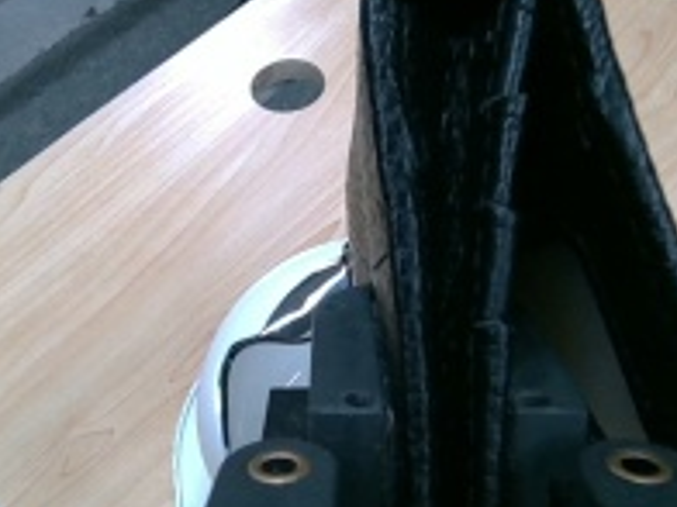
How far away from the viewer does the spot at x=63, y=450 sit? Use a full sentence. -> The z-distance from the camera to the spot at x=63, y=450 is 0.369 metres.
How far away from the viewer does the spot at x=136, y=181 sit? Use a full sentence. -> The z-distance from the camera to the spot at x=136, y=181 is 0.467 metres.
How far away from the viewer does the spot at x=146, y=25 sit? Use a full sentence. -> The z-distance from the camera to the spot at x=146, y=25 is 1.515 metres.
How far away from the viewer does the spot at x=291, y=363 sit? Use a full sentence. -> The z-distance from the camera to the spot at x=291, y=363 is 0.266 metres.
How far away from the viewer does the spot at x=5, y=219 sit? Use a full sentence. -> The z-distance from the camera to the spot at x=5, y=219 is 0.457 metres.
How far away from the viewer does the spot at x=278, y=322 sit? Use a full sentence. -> The z-distance from the camera to the spot at x=278, y=322 is 0.270 metres.
